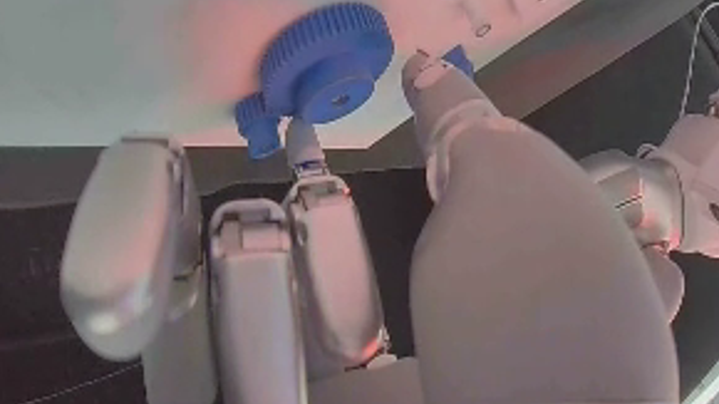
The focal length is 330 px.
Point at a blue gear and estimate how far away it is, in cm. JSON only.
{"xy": [323, 68], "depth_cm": 12.6}
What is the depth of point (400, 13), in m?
0.15
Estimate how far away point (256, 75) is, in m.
0.14
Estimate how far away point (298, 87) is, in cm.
13.2
